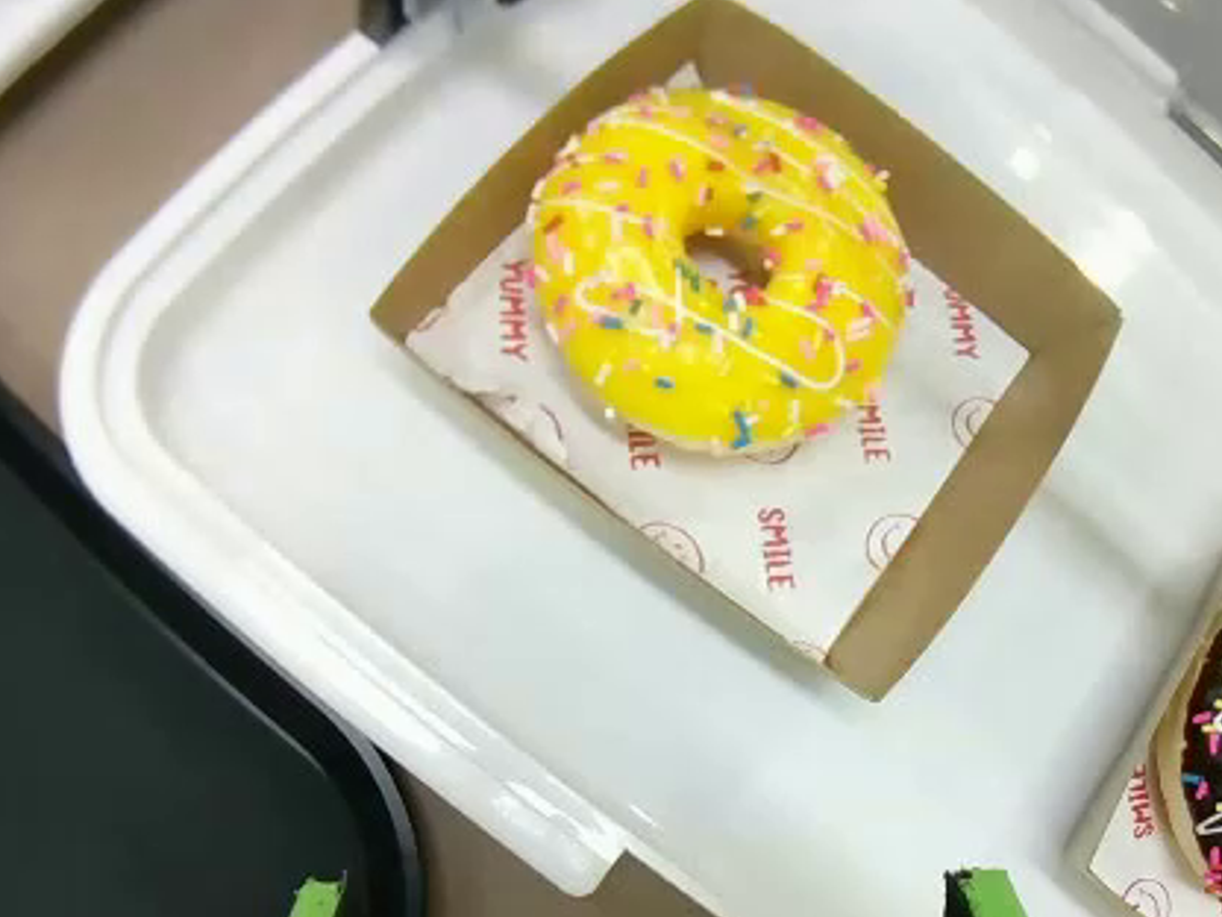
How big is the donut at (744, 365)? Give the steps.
Real span ~ 8.8 cm
Opposite edges: (535, 256), (904, 287)
Span in the image = sqrt((904 - 535)**2 + (287 - 256)**2) = 370 px
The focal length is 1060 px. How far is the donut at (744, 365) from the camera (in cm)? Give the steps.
Distance = focal length * real span / span in the image = 1060 * 8.8 / 370 = 25.2 cm
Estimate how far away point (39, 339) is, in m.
0.23
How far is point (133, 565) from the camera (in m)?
0.23
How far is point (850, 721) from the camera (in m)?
0.26
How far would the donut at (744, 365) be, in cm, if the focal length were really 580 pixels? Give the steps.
Distance = focal length * real span / span in the image = 580 * 8.8 / 370 = 13.8 cm
